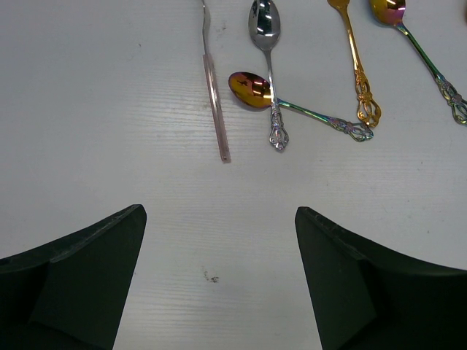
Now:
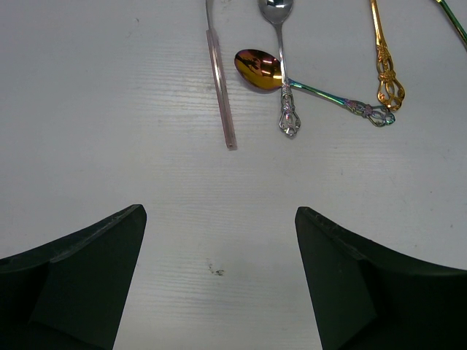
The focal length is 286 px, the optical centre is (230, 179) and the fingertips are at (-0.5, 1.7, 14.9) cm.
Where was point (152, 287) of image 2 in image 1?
[148, 295]
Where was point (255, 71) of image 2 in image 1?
[247, 91]
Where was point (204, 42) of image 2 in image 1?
[200, 65]
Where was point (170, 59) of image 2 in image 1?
[169, 80]
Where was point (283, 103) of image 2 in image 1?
[273, 120]
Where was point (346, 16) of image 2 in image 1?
[327, 44]
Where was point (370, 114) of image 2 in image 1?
[351, 130]
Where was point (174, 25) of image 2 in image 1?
[173, 50]
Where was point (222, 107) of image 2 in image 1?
[217, 124]
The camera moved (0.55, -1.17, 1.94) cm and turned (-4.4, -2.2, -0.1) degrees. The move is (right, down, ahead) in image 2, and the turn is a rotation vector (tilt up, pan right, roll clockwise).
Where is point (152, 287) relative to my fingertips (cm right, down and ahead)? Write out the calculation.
Match in image 1: (148, 295)
Lens distortion: small
Corrected for the turn = (148, 295) rotated by (4.4, 2.2, 0.1) degrees = (162, 269)
Shift in y = 269 − 287 = -18 px
Pixels from centre = 269 − 179 = 90 px
Depth = (focal length × move down − pixels from centre × move ahead) / shift = (286 × (-1.17) − 90 × 1.94) / (-18) = (-334.62 − 174.6) / (-18) = -509.22 / (-18) = 28.3 cm
Right of the camera = (x − centre x) × depth / focal length = (152 − 230) × 28.3 / 286 = -7.7 cm
Down from the camera = (y − centre y) × depth / focal length = (287 − 179) × 28.3 / 286 = 10.7 cm
From the fingertips = (right, down, depth) − fingertips = (-7.7, 10.7, 28.3) − (-0.5, 1.7, 14.9) = (-7.2, 9.0, 13.4) cm
Between the fingers? no
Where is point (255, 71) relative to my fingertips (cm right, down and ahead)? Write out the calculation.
Match in image 1: (247, 91)
Lens distortion: small
Corrected for the turn = (247, 91) rotated by (4.4, 2.2, 0.1) degrees = (259, 66)
Shift in y = 66 − 71 = -5 px, too small to triangulate
Estimated depth ≈ 26.3 cm
Right of the camera = (x − centre x) × depth / focal length = (255 − 230) × 26.3 / 286 = 2.3 cm
Down from the camera = (y − centre y) × depth / focal length = (71 − 179) × 26.3 / 286 = -9.9 cm
From the fingertips = (right, down, depth) − fingertips = (2.3, -9.9, 26.3) − (-0.5, 1.7, 14.9) = (2.8, -11.6, 11.4) cm
Between the fingers? no
